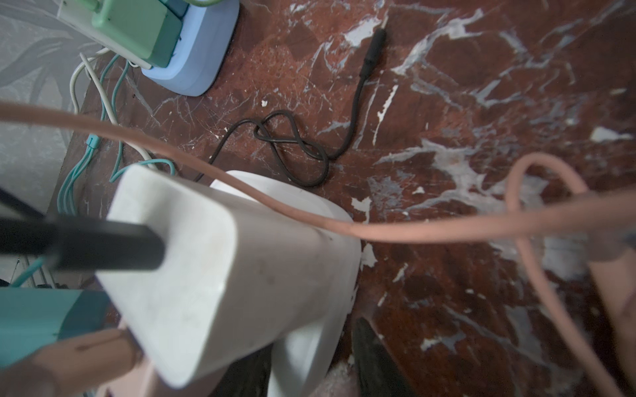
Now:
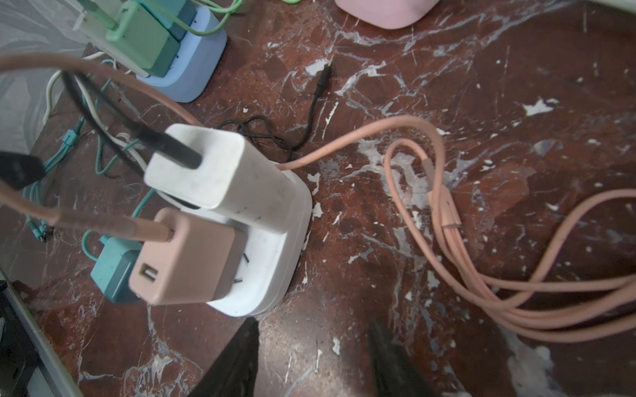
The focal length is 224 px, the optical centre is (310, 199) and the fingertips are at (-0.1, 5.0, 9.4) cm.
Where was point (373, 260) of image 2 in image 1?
[467, 354]
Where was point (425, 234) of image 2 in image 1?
[579, 329]
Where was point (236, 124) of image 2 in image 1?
[253, 124]
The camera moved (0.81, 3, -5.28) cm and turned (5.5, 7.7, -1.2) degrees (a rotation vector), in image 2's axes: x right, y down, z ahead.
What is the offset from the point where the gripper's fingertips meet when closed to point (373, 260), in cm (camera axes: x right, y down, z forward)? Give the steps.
In image 1: (467, 354)
Lens distortion: small
With the camera's turn undone = (467, 354) rotated by (-5.5, -7.7, 1.2) degrees = (432, 376)
Shift in y = 376 − 260 = 116 px
Pixels from centre = 376 − 199 = 177 px
Depth = (focal length × move down − pixels from centre × move ahead) ÷ shift = (224 × 3 − 177 × (-5.28)) ÷ 116 = (672 − (-934.56)) ÷ 116 = 1606.56 ÷ 116 = 13.8 cm
Right of the camera ≈ 4.0 cm
Down from the camera ≈ 3.5 cm
Offset = (right, down, depth) − fingertips = (4.0, 3.5, 13.8) − (-0.1, 5.0, 9.4) = (4.1, -1.5, 4.4) cm
Would the fingertips close on that exact spot? no
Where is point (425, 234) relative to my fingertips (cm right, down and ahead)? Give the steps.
In image 1: (579, 329)
Lens distortion: small
With the camera's turn undone = (579, 329) rotated by (-5.5, -7.7, 1.2) degrees = (525, 344)
Shift in y = 344 − 234 = 110 px
Pixels from centre = 344 − 199 = 145 px
Depth = (focal length × move down − pixels from centre × move ahead) ÷ shift = (224 × 3 − 145 × (-5.28)) ÷ 110 = (672 − (-765.6)) ÷ 110 = 1437.6 ÷ 110 = 13.1 cm
Right of the camera ≈ 6.8 cm
Down from the camera ≈ 1.9 cm
Offset = (right, down, depth) − fingertips = (6.8, 1.9, 13.1) − (-0.1, 5.0, 9.4) = (6.9, -3.1, 3.7) cm
Would the fingertips close on that exact spot? no
